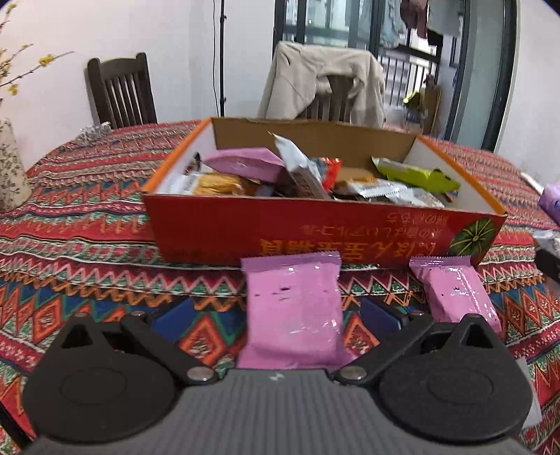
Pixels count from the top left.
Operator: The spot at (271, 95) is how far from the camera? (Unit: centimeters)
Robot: It's roughly 107 cm from the lens.
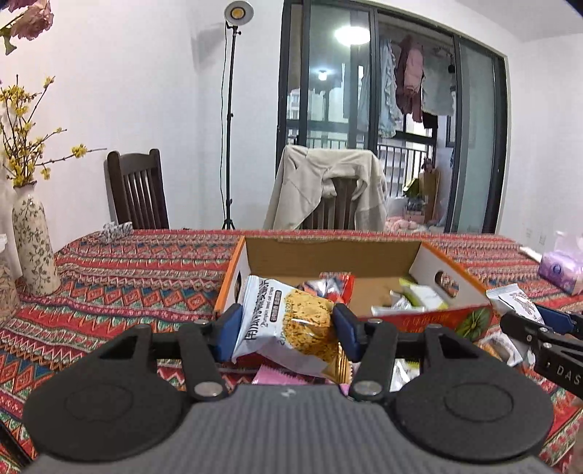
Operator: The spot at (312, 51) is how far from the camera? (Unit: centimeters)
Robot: It's roughly 178 cm from the lens.
